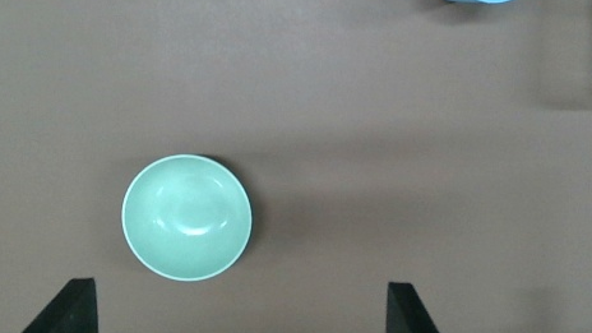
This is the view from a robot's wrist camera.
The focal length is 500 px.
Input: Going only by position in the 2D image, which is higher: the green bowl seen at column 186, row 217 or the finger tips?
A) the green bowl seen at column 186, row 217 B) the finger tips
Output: A) the green bowl seen at column 186, row 217
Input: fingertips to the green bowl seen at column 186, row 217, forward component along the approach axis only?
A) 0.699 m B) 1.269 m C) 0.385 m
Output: C) 0.385 m
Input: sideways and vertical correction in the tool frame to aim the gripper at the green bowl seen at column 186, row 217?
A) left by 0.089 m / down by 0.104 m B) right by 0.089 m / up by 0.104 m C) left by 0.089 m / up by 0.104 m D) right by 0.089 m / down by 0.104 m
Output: A) left by 0.089 m / down by 0.104 m
